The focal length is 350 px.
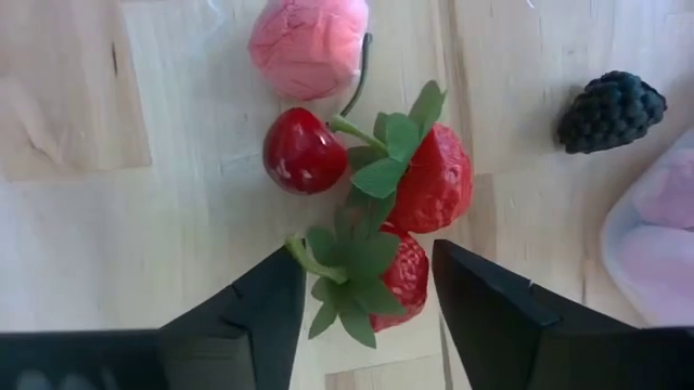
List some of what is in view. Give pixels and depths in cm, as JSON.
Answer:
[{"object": "red cherry", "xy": [305, 153], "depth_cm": 9.6}, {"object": "black berry", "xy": [613, 108], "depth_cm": 10.6}]

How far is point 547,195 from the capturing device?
0.409 feet

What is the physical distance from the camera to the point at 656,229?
123 mm

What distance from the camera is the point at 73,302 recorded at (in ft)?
0.37

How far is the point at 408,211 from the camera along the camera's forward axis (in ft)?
0.31

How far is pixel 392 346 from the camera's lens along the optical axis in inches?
4.97

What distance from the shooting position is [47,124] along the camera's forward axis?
0.10 m

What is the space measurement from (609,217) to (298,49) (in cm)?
12.4

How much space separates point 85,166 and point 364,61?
9.3 centimetres

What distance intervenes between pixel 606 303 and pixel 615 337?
111 mm

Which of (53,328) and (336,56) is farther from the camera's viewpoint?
(53,328)

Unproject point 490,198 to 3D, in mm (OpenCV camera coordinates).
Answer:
(51, 1, 123)

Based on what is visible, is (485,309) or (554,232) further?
(554,232)

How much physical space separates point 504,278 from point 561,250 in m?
0.07

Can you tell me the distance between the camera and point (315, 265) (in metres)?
0.10

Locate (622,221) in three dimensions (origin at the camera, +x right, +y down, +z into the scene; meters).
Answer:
(0.102, 0.010, 0.129)

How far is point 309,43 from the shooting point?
0.09 m
